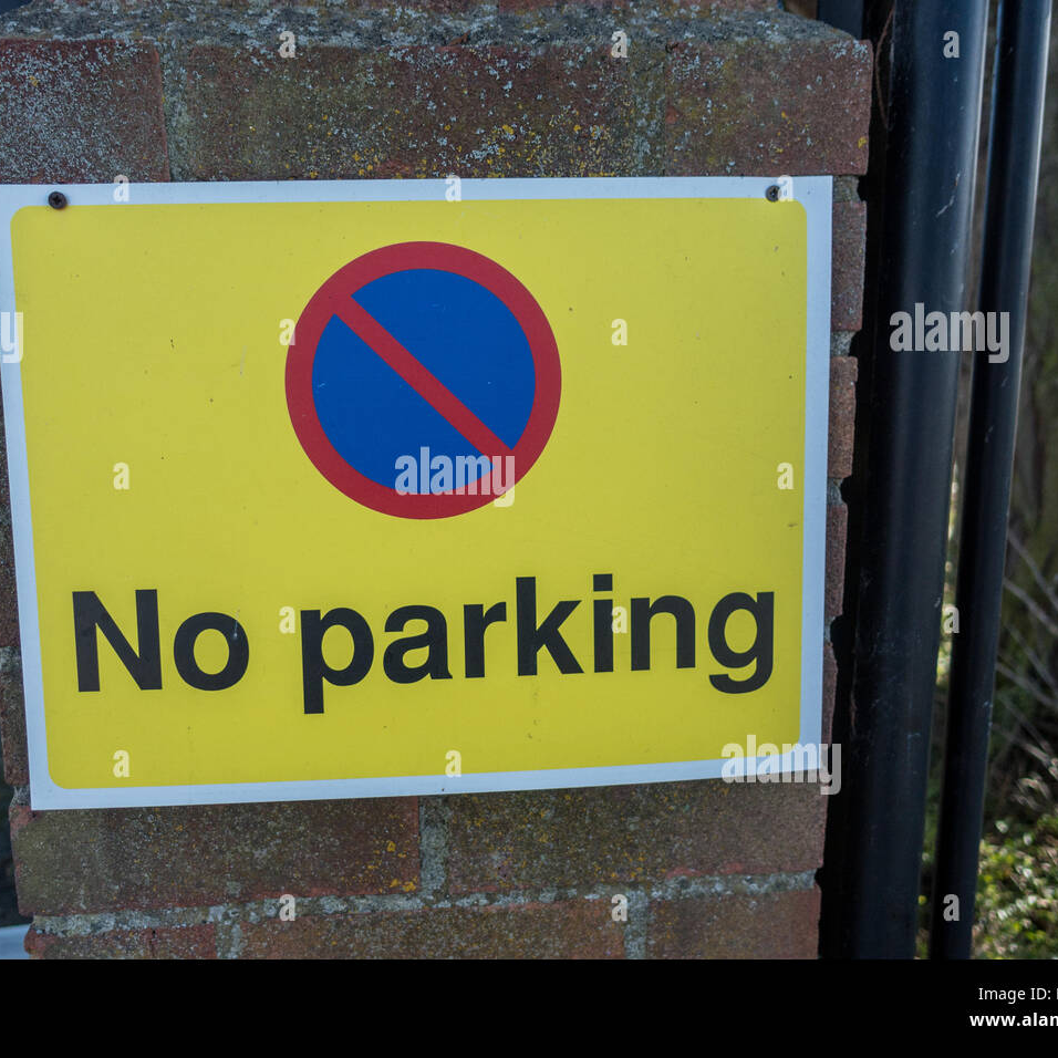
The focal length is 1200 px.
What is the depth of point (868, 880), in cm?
61.3
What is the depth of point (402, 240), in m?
0.549
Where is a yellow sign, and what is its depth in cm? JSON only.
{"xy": [415, 483], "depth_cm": 56.1}
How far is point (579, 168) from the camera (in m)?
0.552
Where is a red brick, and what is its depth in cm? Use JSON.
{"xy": [413, 111], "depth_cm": 54.1}
